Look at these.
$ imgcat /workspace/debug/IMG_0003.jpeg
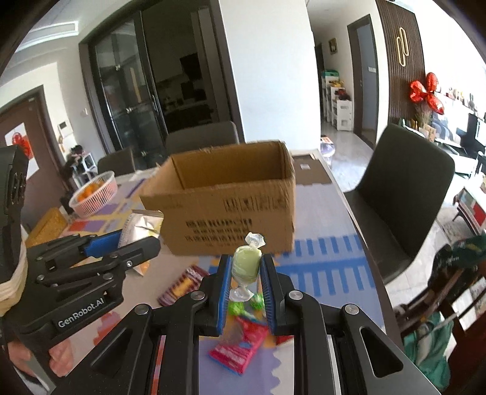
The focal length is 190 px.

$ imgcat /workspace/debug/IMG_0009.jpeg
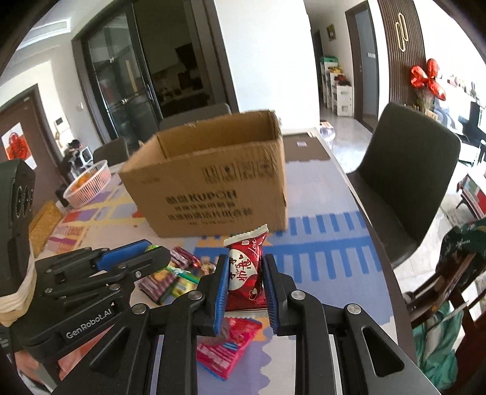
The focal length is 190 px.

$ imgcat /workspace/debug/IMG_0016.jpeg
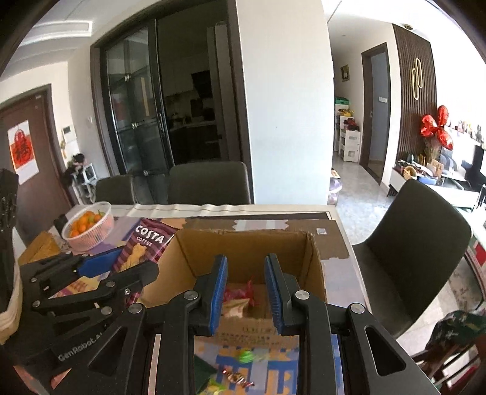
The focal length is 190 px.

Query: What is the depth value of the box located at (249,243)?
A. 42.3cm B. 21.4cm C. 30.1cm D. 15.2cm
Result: C
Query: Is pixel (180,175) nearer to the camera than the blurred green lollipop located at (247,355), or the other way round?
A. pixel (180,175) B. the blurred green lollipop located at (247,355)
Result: B
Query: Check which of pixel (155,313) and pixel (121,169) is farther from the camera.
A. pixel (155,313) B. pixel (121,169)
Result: B
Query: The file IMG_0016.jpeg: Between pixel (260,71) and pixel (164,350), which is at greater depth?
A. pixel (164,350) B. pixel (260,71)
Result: B
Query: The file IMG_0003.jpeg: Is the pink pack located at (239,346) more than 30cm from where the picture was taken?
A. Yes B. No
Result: B
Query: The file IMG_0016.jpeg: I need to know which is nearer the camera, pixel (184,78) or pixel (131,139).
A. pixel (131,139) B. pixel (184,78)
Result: A
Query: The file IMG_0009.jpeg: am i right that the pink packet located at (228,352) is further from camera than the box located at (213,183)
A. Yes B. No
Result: B
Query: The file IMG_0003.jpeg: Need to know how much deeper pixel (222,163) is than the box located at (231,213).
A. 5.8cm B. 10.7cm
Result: B
